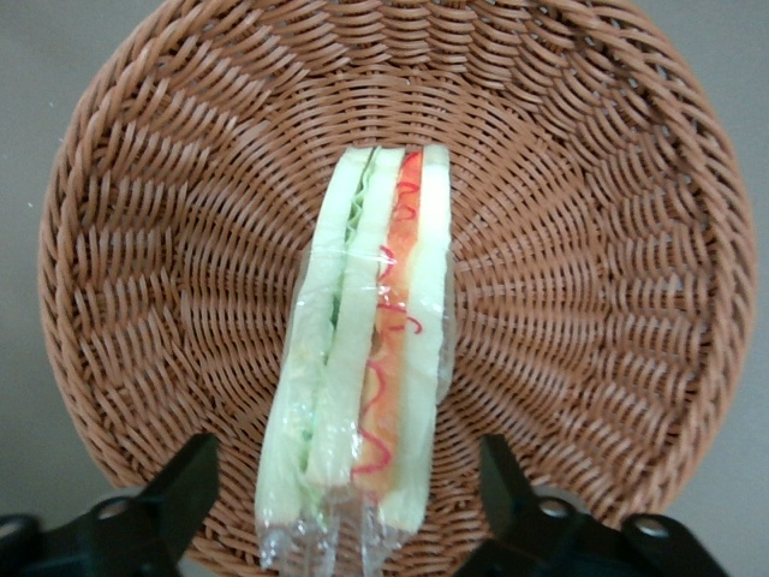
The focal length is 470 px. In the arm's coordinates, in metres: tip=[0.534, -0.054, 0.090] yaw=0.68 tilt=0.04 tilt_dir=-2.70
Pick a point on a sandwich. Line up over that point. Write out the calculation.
Sandwich: pixel (359, 360)
Going straight down, the gripper lands at: (353, 444)
Gap right in the picture ≈ 0.005 m
Gap up in the picture ≈ 0.035 m
Picture right, in the arm's axes = (cos(yaw), sin(yaw)) = (cos(0.68), sin(0.68)) = (0.778, 0.629)
Picture up, in the arm's axes = (-sin(yaw), cos(yaw)) = (-0.629, 0.778)
Move = gap right × picture right + gap up × picture up = 0.005 × (0.778, 0.629) + 0.035 × (-0.629, 0.778) = (-0.018, 0.030) m
Goal = tip + move = (0.534, -0.054) + (-0.018, 0.030) = (0.516, -0.024) m
Length of the move = √((-0.018)² + 0.030²) = 0.035 m
Lined up before moving (within 0.02 m)? 0.035 ≥ 0.02, so no
